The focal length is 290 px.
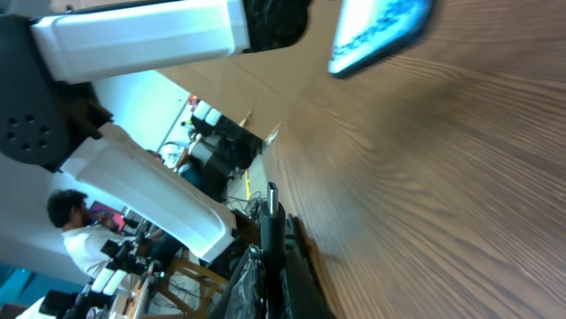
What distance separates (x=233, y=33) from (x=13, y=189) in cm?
443.2

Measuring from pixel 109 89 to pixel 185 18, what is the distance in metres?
3.742

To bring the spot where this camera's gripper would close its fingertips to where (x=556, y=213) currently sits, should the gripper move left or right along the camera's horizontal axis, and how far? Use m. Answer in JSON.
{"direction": "right", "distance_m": 0.233}

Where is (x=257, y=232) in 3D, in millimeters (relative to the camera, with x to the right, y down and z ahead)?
(-30, 97, 377)

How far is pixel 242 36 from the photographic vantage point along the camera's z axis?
0.264 metres

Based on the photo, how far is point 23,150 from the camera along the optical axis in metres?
0.250

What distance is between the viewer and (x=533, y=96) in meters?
0.302

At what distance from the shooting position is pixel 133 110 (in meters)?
3.491

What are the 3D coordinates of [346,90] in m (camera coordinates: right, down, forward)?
(0.153, -0.157, 0.667)

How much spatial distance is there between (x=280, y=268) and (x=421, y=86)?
0.461 meters

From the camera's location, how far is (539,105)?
0.961ft

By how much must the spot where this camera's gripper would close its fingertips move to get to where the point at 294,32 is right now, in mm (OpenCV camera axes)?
(13, -154, 176)

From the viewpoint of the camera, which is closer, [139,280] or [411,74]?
[411,74]

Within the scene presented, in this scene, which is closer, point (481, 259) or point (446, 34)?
point (481, 259)

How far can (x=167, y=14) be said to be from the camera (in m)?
0.249

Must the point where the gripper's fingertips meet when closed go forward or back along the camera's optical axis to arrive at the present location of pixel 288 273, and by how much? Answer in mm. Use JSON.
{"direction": "back", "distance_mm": 21}

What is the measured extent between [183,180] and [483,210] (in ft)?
1.076

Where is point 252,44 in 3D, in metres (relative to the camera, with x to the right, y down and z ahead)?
(-0.026, -0.107, 0.271)

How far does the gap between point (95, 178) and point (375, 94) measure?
48.4 centimetres

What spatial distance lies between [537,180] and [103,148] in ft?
1.354

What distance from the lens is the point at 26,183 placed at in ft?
11.102

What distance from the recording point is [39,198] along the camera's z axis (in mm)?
3460

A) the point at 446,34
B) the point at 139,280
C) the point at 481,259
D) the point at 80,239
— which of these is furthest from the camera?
the point at 80,239

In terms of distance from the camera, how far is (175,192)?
1.052 ft

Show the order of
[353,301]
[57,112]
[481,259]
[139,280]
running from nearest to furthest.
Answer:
[57,112]
[481,259]
[353,301]
[139,280]

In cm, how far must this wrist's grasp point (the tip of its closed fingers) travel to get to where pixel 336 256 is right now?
36.4
